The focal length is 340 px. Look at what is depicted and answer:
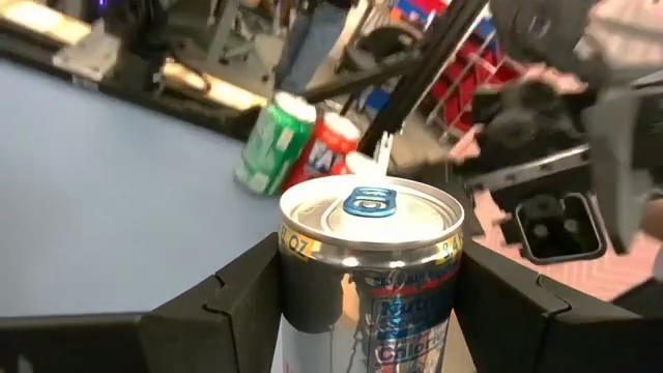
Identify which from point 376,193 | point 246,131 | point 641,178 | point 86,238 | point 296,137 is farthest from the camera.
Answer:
point 246,131

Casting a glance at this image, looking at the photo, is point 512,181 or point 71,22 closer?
point 512,181

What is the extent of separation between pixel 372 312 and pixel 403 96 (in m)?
0.486

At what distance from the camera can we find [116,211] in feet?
1.059

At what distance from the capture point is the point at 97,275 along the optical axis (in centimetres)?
27.4

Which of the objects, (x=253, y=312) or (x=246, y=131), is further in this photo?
(x=246, y=131)

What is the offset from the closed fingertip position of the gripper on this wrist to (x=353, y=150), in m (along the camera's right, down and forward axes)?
(0.014, -0.069, 0.323)

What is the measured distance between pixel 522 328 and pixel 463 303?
0.077ft

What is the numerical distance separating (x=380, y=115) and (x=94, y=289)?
0.438 meters

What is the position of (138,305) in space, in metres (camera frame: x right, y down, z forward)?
(-0.162, 0.095, 0.274)

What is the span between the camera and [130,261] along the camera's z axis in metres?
0.295

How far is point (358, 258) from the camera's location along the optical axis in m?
0.076

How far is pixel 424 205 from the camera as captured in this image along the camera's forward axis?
95 mm

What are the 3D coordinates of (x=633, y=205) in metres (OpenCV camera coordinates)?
(0.164, 0.009, 0.182)

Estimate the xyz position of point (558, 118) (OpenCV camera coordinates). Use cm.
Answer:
(13.4, -4.3, 19.8)

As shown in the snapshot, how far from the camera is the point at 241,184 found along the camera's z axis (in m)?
0.446

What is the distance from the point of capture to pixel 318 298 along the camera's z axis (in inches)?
3.19

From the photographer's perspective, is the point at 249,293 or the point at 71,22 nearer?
the point at 249,293

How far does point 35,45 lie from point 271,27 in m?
2.398

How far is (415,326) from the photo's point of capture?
0.267ft

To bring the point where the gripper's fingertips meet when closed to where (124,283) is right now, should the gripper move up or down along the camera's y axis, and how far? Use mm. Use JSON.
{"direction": "down", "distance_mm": 60}

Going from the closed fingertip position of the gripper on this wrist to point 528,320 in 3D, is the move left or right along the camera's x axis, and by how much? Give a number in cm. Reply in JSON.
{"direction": "right", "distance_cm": 2.7}

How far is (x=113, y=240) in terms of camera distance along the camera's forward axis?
11.86 inches

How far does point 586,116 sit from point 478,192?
0.243 ft

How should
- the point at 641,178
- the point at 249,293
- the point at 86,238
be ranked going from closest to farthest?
the point at 249,293, the point at 641,178, the point at 86,238

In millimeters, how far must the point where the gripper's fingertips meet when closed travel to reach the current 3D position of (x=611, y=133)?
162

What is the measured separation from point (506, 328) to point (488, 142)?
0.556 feet
